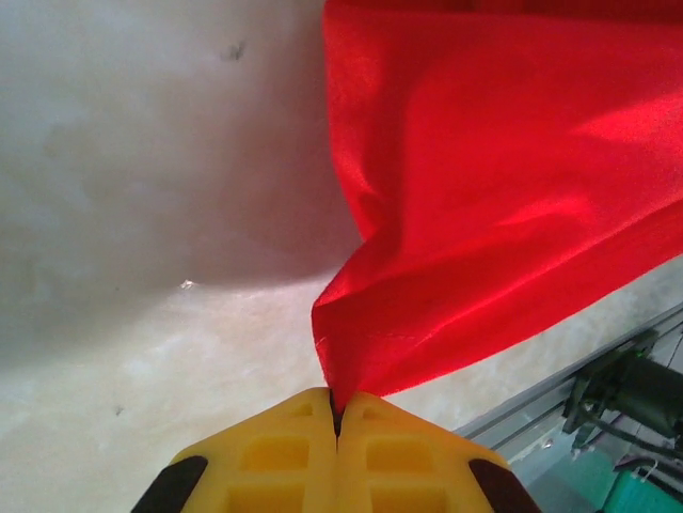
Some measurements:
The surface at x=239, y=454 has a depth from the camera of 66 millimeters.
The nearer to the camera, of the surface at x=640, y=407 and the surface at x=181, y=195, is the surface at x=181, y=195.
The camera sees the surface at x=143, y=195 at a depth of 98 millimeters.
